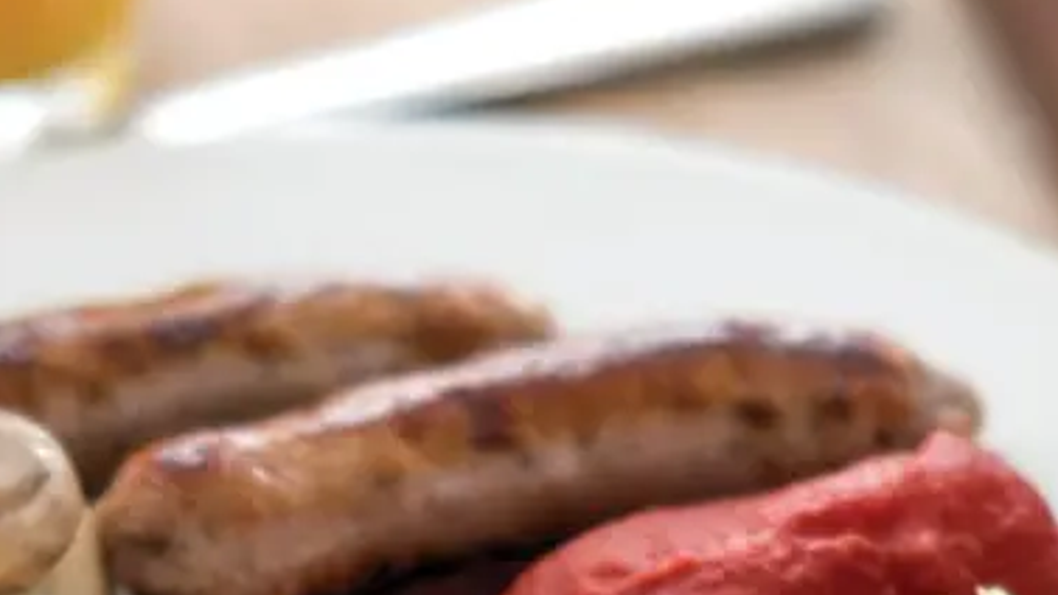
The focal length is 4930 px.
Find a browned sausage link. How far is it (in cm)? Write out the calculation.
Location: (506, 458)
Edges: (102, 534), (961, 383)
Span in pixels = √((961 − 102)² + (534 − 383)²) = 872 px
Actual span ≈ 11.2 cm
Depth = focal length × actual span / span in pixels = 4930 × 11.2 / 872 = 63.3 cm
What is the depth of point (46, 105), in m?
0.765
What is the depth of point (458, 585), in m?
0.649
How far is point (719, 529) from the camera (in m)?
0.622
